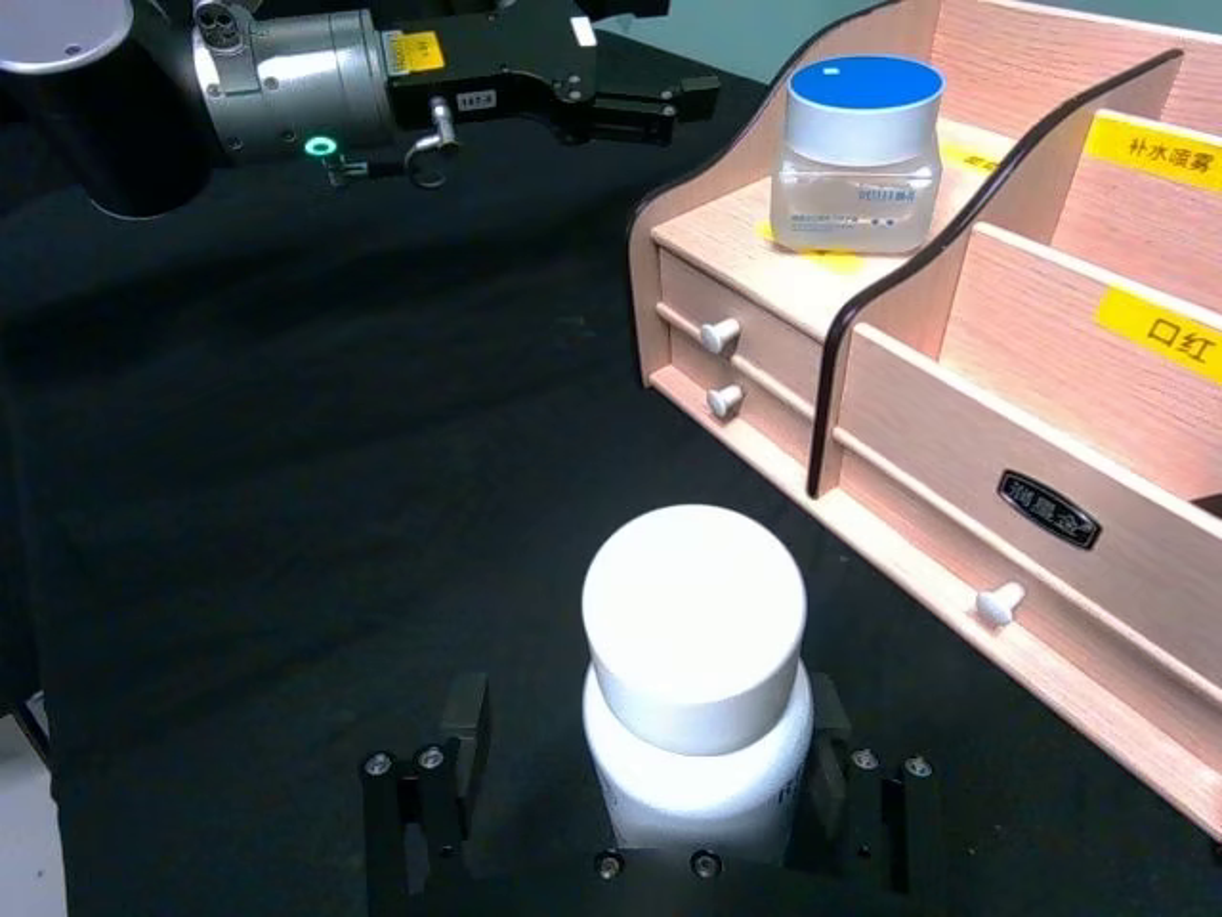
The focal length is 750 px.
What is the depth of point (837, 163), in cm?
26.4
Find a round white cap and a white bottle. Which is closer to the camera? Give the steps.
Round white cap: at (694, 600), depth: about 11.8 cm
White bottle: at (860, 163), depth: about 26.1 cm
Comparison: 11.8 < 26.1
Closer: round white cap
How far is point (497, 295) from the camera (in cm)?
45.0
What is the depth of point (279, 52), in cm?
31.5
